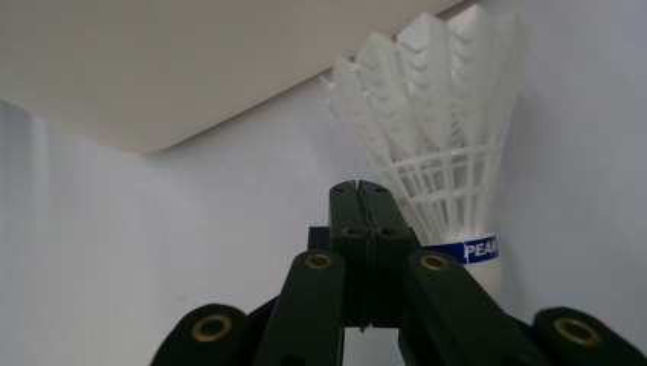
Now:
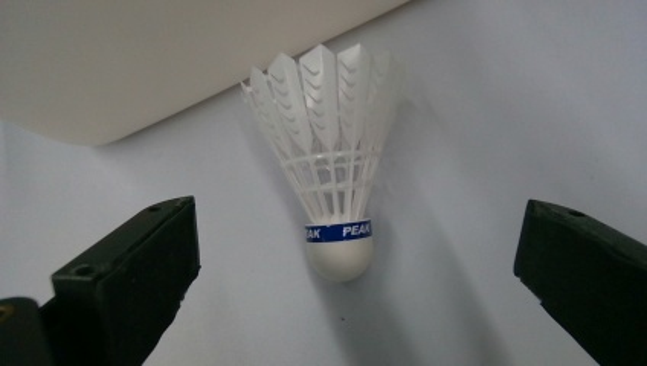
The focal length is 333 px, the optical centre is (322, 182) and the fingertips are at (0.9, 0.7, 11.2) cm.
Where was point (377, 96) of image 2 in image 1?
[500, 72]
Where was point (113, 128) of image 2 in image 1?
[170, 132]
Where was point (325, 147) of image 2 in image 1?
[435, 145]
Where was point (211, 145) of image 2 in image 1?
[276, 152]
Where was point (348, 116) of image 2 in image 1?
[464, 102]
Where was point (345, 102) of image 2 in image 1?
[460, 84]
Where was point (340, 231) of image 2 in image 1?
[461, 251]
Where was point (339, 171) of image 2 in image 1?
[454, 175]
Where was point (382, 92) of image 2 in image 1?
[506, 66]
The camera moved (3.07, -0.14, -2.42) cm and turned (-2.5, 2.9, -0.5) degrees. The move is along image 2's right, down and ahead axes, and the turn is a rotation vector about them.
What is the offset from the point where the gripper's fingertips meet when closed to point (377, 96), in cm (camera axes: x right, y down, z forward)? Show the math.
Match in image 1: (500, 72)
Lens distortion: small
With the camera's turn undone = (500, 72) rotated by (2.5, -2.9, 0.5) degrees = (482, 60)
Parallax in x = 482 - 377 = 105 px
Pixels from centre = 482 - 322 = 160 px
Depth = (focal length * move right - pixels from centre * move ahead) / parallax = (333 * 3.07 - 160 * (-2.42)) / 105 = (1022.31 - (-387.2)) / 105 = 1409.51 / 105 = 13.4 cm
Right of the camera = (x - centre x) * depth / focal length = (377 - 322) * 13.4 / 333 = 2.2 cm
Down from the camera = (y - centre y) * depth / focal length = (96 - 182) * 13.4 / 333 = -3.5 cm
Offset = (right, down, depth) - fingertips = (2.2, -3.5, 13.4) - (0.9, 0.7, 11.2) = (1.3, -4.2, 2.2) cm
Between the fingers? no
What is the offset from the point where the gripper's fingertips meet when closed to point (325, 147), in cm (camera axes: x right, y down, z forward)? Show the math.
Match in image 1: (435, 145)
Lens distortion: small
With the camera's turn undone = (435, 145) rotated by (2.5, -2.9, 0.5) degrees = (417, 132)
Parallax in x = 417 - 325 = 92 px
Pixels from centre = 417 - 322 = 95 px
Depth = (focal length * move right - pixels from centre * move ahead) / parallax = (333 * 3.07 - 95 * (-2.42)) / 92 = (1022.31 - (-229.9)) / 92 = 1252.21 / 92 = 13.6 cm
Right of the camera = (x - centre x) * depth / focal length = (325 - 322) * 13.6 / 333 = 0.1 cm
Down from the camera = (y - centre y) * depth / focal length = (147 - 182) * 13.6 / 333 = -1.4 cm
Offset = (right, down, depth) - fingertips = (0.1, -1.4, 13.6) - (0.9, 0.7, 11.2) = (-0.8, -2.1, 2.4) cm
Between the fingers? no
